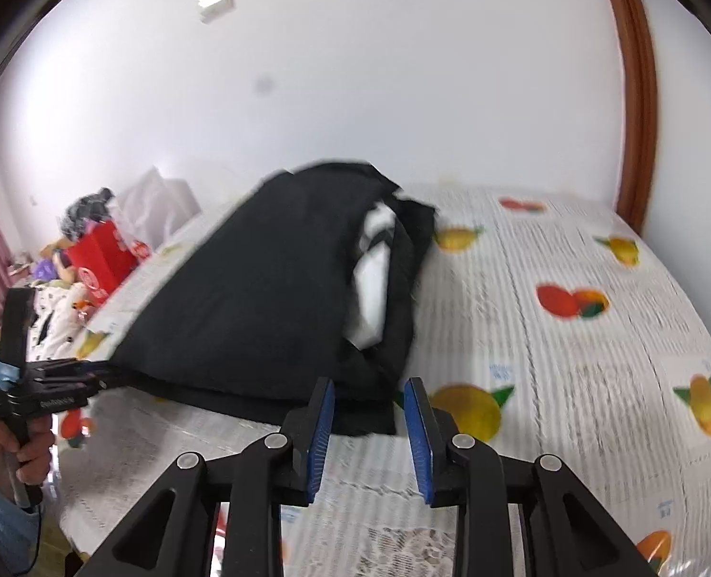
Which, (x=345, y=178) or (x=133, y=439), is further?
(x=345, y=178)

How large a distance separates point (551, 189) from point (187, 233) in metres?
0.738

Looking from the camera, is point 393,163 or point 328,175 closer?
point 328,175

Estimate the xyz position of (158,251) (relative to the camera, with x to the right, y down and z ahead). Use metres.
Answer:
(-0.409, -0.084, 0.512)

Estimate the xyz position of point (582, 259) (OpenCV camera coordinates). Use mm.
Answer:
(269, -41, 274)

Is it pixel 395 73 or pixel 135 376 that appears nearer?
pixel 135 376

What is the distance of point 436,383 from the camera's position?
0.632 ft

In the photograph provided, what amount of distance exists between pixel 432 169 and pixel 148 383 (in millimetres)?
545

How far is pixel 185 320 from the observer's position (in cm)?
20.4

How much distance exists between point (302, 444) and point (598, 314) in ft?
0.910

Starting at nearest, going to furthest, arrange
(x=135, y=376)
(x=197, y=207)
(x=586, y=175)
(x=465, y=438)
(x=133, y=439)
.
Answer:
(x=465, y=438), (x=133, y=439), (x=135, y=376), (x=586, y=175), (x=197, y=207)

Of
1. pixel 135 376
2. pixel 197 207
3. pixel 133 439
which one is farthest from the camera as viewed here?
pixel 197 207

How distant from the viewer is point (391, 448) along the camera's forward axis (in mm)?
160

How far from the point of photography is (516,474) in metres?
0.058

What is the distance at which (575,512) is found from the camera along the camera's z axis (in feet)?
0.130

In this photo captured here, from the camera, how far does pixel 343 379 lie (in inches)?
5.53

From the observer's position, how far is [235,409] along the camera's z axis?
19.0cm

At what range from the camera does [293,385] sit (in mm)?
150

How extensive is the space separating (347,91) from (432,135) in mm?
177

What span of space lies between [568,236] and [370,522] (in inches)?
15.59

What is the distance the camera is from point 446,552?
10.1 cm

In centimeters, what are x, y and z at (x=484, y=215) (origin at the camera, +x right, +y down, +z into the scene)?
(18.4, -10.8, 38.7)

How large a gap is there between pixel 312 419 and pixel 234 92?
2.194 feet
